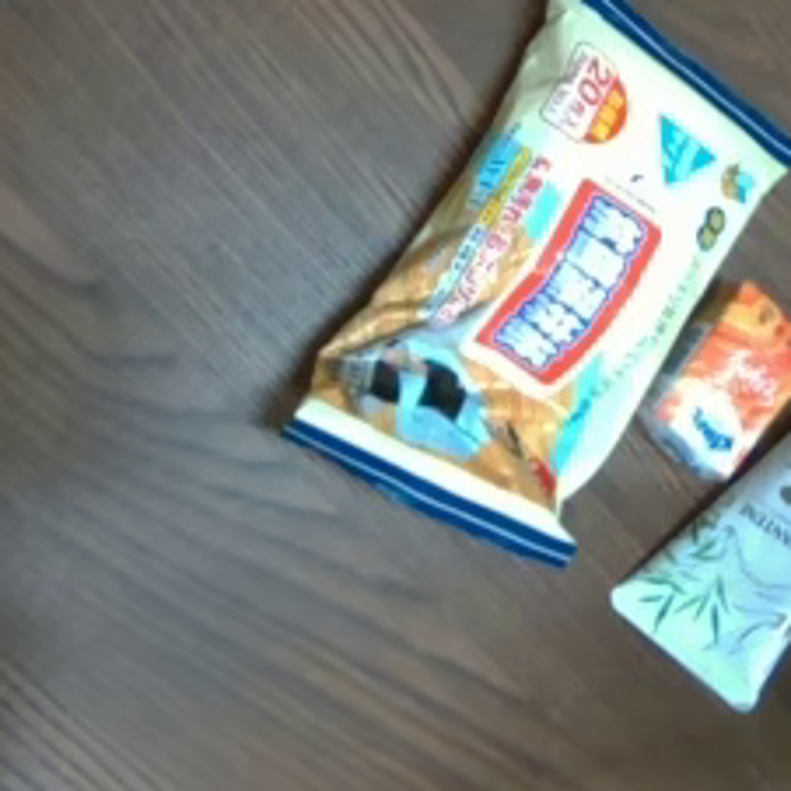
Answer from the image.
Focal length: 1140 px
The actual length of the orange packet is close to 8.1 centimetres.
